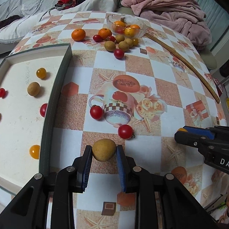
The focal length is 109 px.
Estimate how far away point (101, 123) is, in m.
0.17
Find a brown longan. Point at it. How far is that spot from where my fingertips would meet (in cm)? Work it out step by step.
Where the fingertips would meet: at (104, 148), depth ≈ 13.1 cm
Brown longan: at (104, 151), depth ≈ 10.6 cm
Forward = object depth − fingertip depth = 10.6 − 13.1 = -2.5 cm
Right of the fingertips ≈ 0.0 cm
Down from the fingertips ≈ -0.3 cm
Straight-line distance = √(forward² + right² + down²) = √((-2.5)² + 0.0² + (-0.3)²) = 2.5 cm
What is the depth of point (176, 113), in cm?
18.6
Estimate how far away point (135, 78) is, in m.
0.20
